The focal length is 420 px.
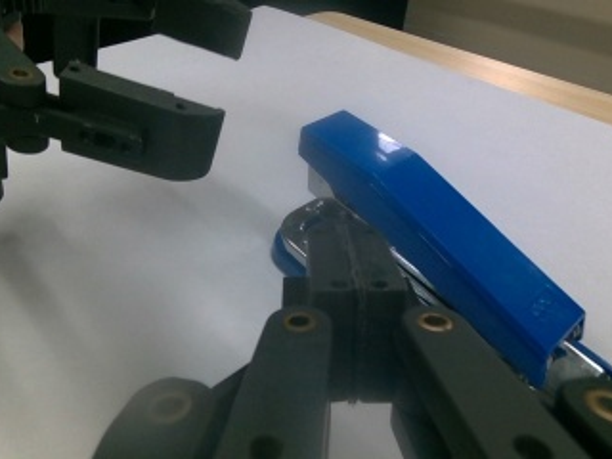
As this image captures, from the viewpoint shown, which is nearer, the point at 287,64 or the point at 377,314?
the point at 377,314

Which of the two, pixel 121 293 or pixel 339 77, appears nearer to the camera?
pixel 121 293

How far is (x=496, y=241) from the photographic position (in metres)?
0.128

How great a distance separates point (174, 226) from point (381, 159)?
0.365 ft

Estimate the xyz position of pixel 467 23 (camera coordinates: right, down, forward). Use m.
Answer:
(0.515, -0.656, 1.320)

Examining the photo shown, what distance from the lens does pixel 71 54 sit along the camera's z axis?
0.526 ft

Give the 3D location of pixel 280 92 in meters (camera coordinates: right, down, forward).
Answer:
(-0.019, -0.103, 0.311)

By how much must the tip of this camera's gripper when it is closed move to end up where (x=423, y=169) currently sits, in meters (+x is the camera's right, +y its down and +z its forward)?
(0.032, -0.027, 0.028)

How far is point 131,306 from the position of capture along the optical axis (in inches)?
6.64

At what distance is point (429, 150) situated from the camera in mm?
249

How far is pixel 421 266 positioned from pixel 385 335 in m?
0.073

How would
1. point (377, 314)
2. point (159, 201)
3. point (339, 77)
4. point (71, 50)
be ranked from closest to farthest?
point (377, 314) < point (71, 50) < point (159, 201) < point (339, 77)

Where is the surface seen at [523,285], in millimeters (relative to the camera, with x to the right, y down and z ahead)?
(63, 16, 121)

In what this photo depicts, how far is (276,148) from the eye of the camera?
0.255 m

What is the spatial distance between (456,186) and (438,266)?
10.7 centimetres

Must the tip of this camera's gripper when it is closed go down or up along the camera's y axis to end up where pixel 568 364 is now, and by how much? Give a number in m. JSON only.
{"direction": "down", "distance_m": 0.031}

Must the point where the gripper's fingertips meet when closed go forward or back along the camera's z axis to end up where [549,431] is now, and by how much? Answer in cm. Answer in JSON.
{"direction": "back", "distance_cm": 7.3}

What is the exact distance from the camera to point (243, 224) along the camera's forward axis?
0.668 feet

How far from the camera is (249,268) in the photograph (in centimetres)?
18.3

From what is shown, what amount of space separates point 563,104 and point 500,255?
10.83 inches

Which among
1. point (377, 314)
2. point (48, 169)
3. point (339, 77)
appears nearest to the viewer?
point (377, 314)

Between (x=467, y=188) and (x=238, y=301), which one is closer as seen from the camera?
(x=238, y=301)

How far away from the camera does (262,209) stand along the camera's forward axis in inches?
8.35

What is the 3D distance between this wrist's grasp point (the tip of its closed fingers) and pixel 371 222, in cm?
3.7

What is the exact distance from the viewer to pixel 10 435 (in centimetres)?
13.2

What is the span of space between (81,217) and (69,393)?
0.099 m

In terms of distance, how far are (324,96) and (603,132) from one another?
0.182 metres
